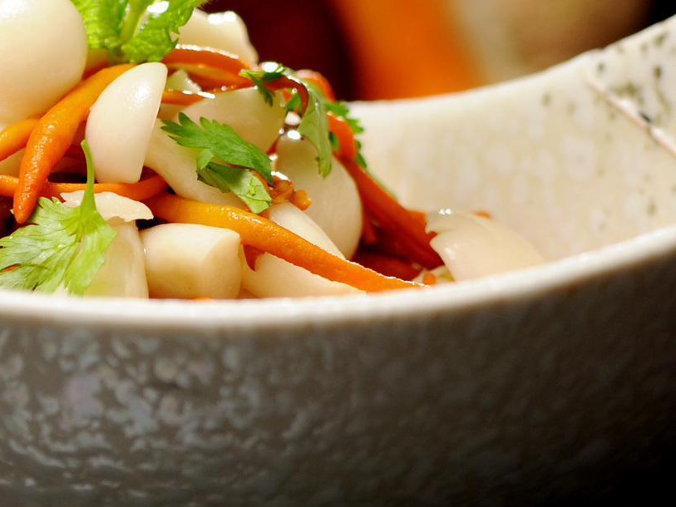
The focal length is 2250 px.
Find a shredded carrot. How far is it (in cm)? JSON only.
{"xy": [274, 242], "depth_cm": 24.7}
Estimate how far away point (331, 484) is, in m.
0.213
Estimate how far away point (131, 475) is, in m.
0.213
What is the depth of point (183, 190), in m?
0.254
